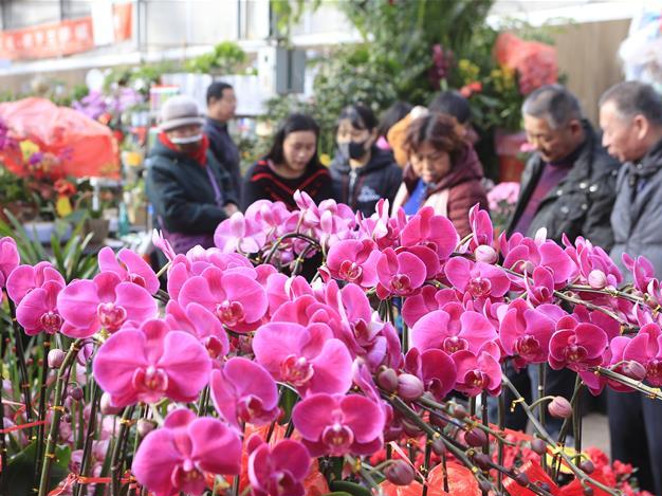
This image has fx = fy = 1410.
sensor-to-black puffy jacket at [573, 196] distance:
4.64 m
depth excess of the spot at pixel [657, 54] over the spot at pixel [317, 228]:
4.13 m
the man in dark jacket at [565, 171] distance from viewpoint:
4.78 m
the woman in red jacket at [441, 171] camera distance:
4.88 m
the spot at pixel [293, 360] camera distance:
2.28 m
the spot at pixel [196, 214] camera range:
5.59 m
